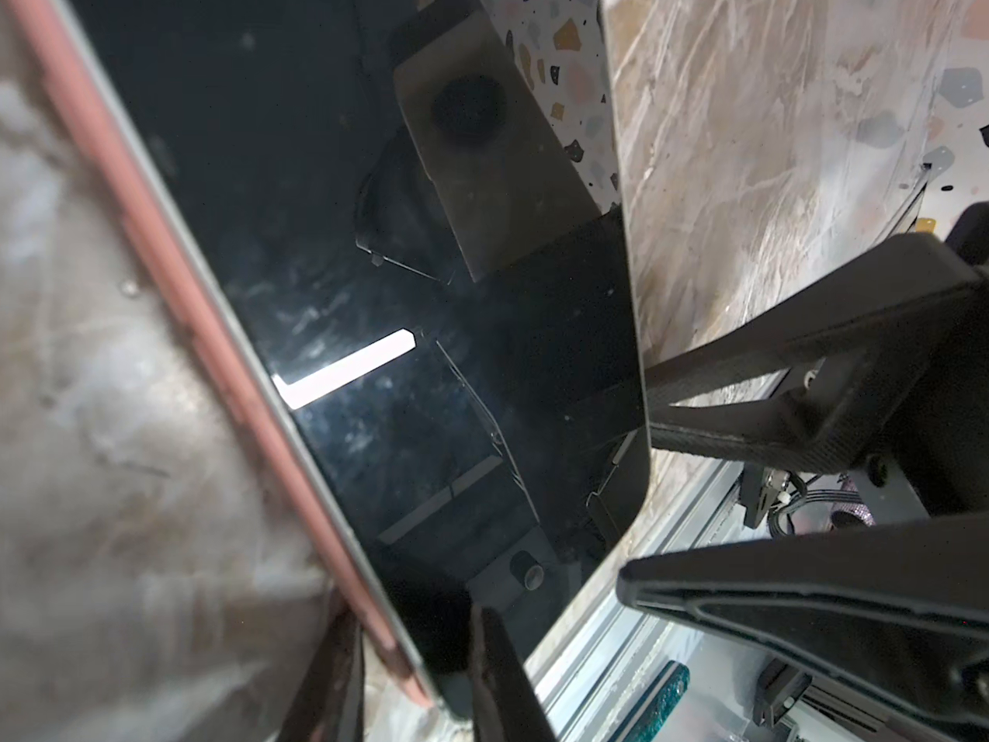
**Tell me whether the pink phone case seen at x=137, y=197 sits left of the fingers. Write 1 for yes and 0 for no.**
1

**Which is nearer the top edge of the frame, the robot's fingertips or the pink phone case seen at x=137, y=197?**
the pink phone case seen at x=137, y=197

